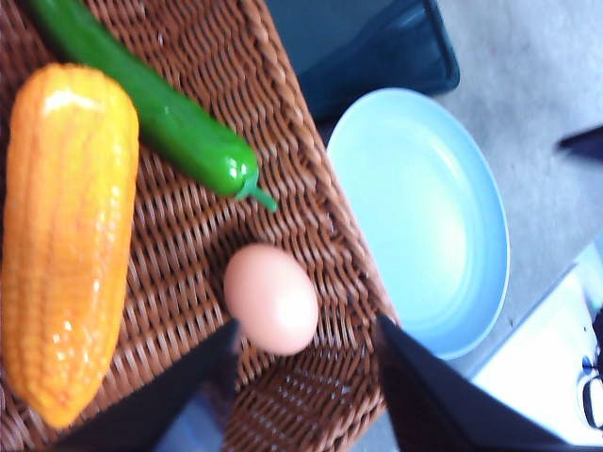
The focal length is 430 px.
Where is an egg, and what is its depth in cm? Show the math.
Location: (271, 298)
Edges: (246, 246), (297, 352)
Size in the image = √((297 - 246)² + (352 - 246)²) = 118 px
True size ≈ 6.0 cm
Depth = focal length · true size / size in the image = 430 · 6.0 / 118 = 21.9 cm
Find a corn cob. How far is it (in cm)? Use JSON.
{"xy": [67, 236], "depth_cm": 15.9}
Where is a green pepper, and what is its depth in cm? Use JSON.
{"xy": [160, 118], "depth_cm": 20.8}
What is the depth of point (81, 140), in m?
0.168
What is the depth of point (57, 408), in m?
0.153
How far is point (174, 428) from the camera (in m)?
0.076
